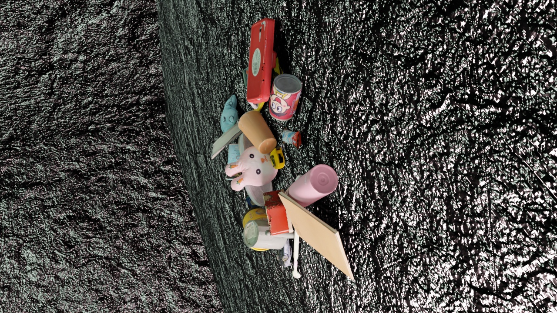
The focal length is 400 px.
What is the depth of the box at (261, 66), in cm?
99.2
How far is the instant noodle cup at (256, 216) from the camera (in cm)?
128.4
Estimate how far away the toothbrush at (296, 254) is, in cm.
114.1
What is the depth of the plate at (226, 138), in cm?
132.3
